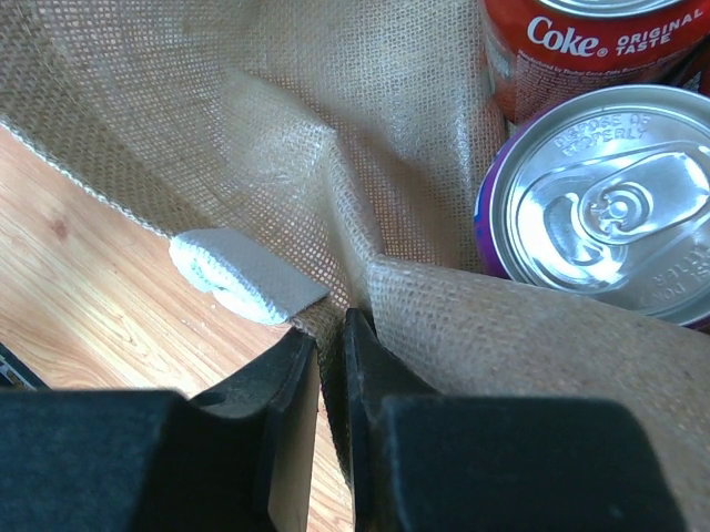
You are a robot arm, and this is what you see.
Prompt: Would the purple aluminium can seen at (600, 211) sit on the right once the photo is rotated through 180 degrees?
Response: no

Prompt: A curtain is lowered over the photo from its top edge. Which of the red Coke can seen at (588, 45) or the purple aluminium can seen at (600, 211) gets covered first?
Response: the red Coke can

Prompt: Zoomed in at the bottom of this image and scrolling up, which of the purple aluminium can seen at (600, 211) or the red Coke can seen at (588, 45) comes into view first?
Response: the purple aluminium can

